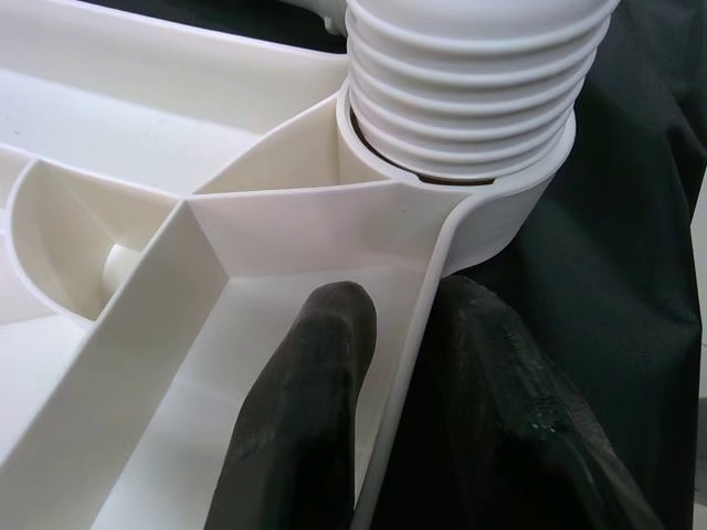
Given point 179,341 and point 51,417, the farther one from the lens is point 179,341.
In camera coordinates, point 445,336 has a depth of eight centimetres.
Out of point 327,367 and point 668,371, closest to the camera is point 327,367.
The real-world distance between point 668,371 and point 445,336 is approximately seven centimetres.
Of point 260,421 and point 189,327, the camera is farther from point 189,327.
